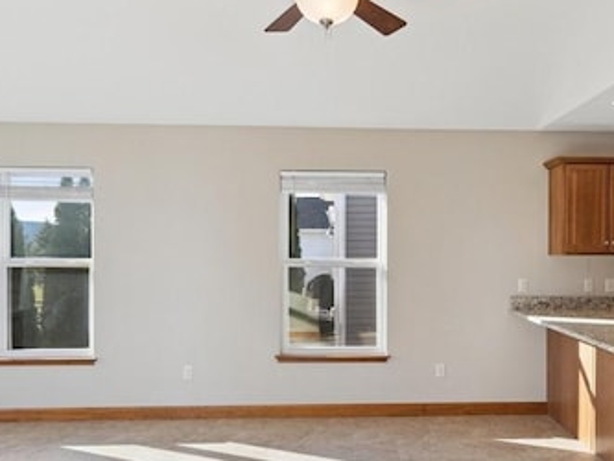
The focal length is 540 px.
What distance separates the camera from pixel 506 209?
4462 millimetres

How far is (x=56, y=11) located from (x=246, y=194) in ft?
5.96

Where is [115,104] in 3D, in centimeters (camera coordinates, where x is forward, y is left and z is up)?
(434, 144, 96)

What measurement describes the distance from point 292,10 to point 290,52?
1.14m

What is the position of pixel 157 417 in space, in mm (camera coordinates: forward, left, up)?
(4476, 1197, -1532)

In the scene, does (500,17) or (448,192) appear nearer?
(500,17)

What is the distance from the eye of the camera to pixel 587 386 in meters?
3.60

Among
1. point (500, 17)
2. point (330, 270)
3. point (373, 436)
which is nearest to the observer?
point (500, 17)

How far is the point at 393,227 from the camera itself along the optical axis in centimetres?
450

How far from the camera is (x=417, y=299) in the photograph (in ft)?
14.6

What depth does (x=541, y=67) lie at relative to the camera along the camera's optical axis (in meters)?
3.58

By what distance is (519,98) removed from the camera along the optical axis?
3980 millimetres

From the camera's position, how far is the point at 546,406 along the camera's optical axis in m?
4.30

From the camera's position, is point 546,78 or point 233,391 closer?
point 546,78

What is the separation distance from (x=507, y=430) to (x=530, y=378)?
62 centimetres

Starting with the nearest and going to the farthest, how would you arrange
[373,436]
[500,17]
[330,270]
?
1. [500,17]
2. [373,436]
3. [330,270]

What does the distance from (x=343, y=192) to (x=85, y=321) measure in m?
2.43

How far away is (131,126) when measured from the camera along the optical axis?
463 cm

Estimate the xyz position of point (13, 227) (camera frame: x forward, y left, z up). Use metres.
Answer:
(4.76, 2.41, 0.01)

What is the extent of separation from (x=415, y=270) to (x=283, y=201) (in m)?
1.26

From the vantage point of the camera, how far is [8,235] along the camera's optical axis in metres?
4.74

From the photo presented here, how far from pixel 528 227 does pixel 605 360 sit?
54.7 inches

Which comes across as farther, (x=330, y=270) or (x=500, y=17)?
(x=330, y=270)
